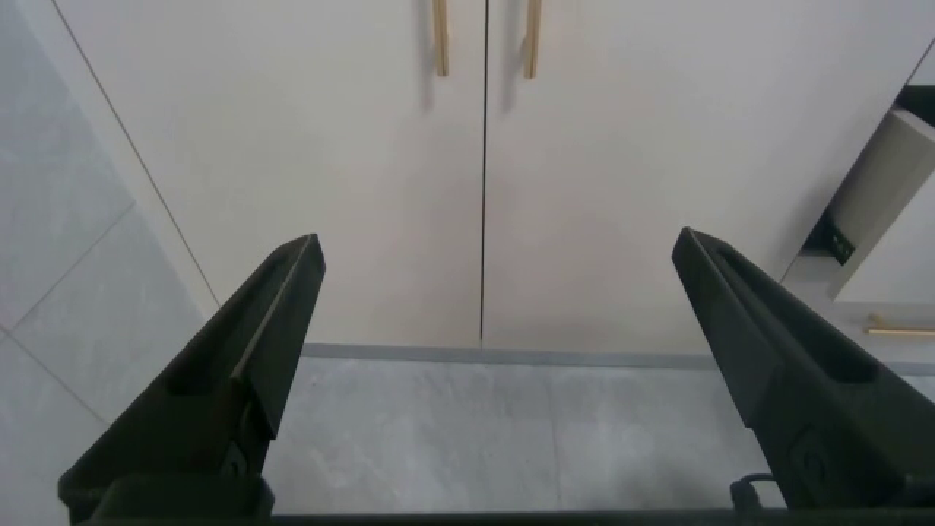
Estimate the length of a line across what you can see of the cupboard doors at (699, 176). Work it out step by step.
True size ≈ 40.4 cm
Edge pixels: (487, 176), (845, 176)
Size in pixels = 845 - 487 = 358 px
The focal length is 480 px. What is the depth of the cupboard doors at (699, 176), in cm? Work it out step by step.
Depth = focal length * true size / size in pixels = 480 * 40.4 / 358 = 54.2 cm
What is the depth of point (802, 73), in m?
0.46
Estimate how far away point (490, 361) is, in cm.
86.8
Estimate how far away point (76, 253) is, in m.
0.52
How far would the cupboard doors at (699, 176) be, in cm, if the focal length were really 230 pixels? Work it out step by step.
Depth = focal length * true size / size in pixels = 230 * 40.4 / 358 = 26.0 cm
